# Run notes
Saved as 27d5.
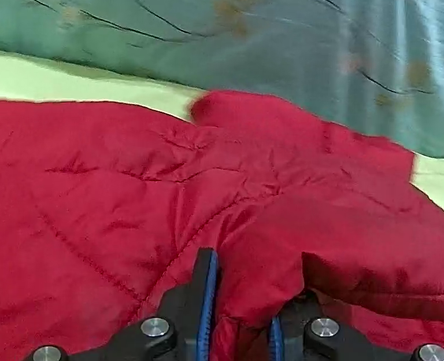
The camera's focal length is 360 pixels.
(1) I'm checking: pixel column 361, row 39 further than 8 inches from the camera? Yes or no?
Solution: yes
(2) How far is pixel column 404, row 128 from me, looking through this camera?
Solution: roughly 18.5 inches
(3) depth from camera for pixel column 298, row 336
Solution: roughly 3.1 inches
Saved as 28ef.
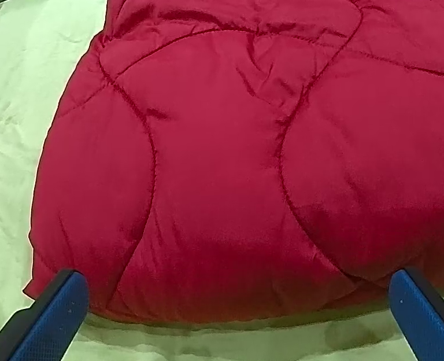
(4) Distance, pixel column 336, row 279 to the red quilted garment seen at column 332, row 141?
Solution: roughly 2.4 inches
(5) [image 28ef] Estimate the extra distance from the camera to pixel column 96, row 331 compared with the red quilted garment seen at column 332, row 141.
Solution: roughly 2.0 inches
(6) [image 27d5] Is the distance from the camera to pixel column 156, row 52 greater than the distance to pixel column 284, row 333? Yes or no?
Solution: yes
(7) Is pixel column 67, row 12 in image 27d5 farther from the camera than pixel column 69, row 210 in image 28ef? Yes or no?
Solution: yes
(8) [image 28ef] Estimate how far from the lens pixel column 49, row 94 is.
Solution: roughly 14.4 inches
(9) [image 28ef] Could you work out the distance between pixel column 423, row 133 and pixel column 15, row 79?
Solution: roughly 17.9 inches
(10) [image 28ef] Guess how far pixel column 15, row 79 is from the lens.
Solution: roughly 15.6 inches
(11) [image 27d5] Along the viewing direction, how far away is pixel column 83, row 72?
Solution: roughly 15.0 inches
